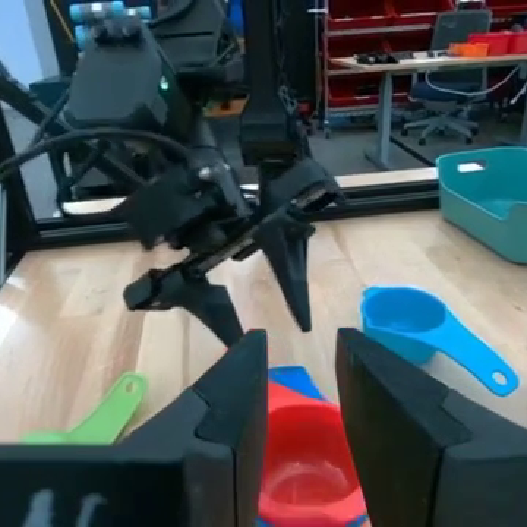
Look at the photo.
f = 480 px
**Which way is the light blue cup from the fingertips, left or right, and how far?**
122 millimetres to the right.

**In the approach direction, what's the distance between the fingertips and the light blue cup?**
271 millimetres.

